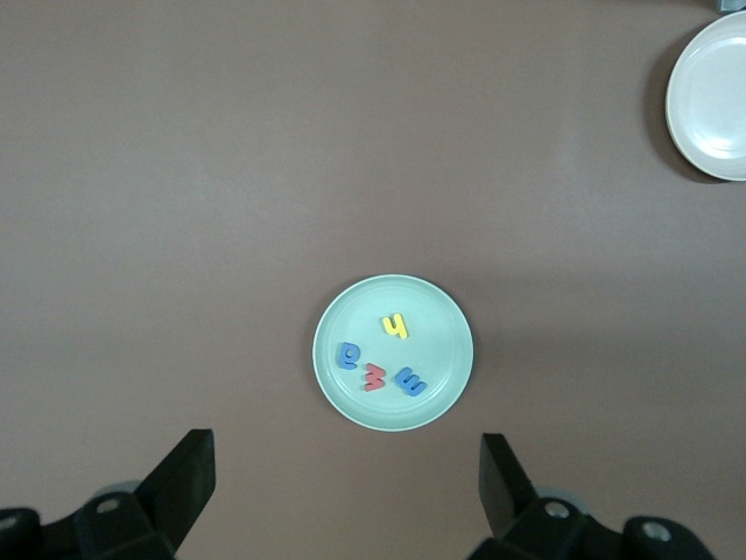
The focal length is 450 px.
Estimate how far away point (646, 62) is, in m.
0.564
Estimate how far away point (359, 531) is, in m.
0.612
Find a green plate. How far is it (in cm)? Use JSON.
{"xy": [426, 362], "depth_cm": 58.7}
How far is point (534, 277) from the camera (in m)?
0.585
